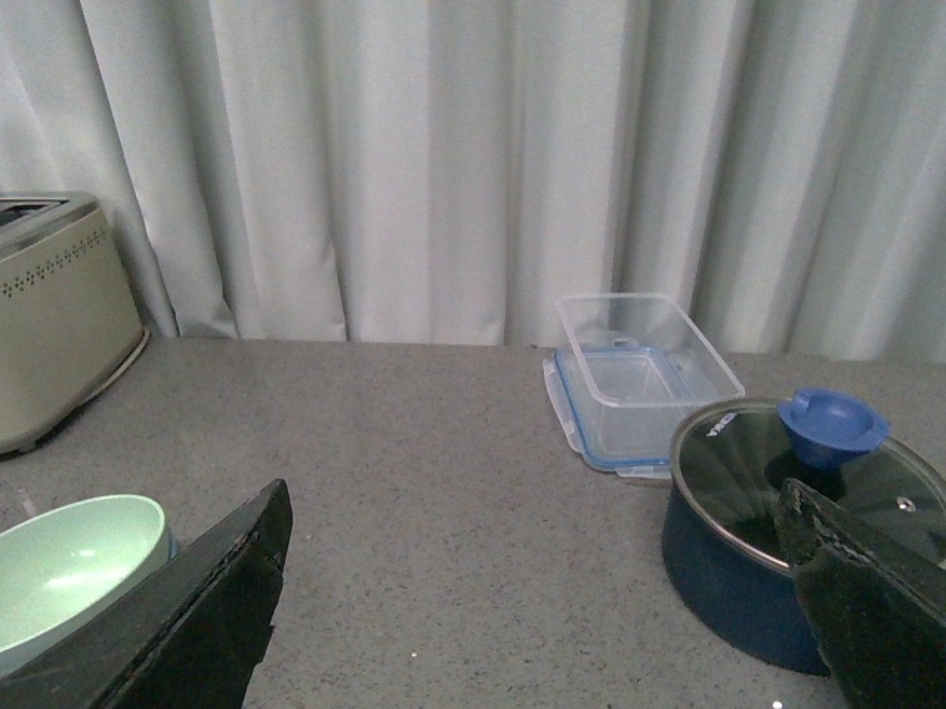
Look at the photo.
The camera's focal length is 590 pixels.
The end effector points straight at the green bowl at 74,557 after shifting 10.8in left and 9.3in down.
The approach-axis offset between the TCP and the green bowl at 74,557 is 7.6in.
To reach the pot at 878,473, the hand has to go right.
The estimated depth of the pot at 878,473 from the camera is 14.3in.
